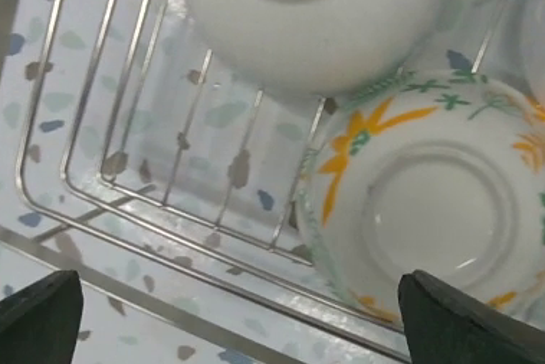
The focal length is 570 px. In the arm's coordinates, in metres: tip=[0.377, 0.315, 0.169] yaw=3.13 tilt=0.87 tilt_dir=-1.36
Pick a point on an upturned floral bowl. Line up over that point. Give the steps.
Upturned floral bowl: at (440, 199)
Spot straight below the gripper: (304, 246)
Error right in the image ≈ 0.056 m
Error up in the image ≈ 0.022 m
Image right, in the arm's axes = (cos(yaw), sin(yaw)) = (cos(3.13), sin(3.13)) = (-1.000, 0.012)
Image up, in the arm's axes = (-sin(yaw), cos(yaw)) = (-0.012, -1.000)
Move = error right · image right + error up · image up = 0.056 · (-1.000, 0.012) + 0.022 · (-0.012, -1.000) = (-0.056, -0.021) m
Target = tip + move = (0.377, 0.315) + (-0.056, -0.021) = (0.321, 0.294) m
Distance to move = √((-0.056)² + (-0.021)²) = 0.060 m
Already lined up (within 0.02 m)? 0.060 ≥ 0.02, so no
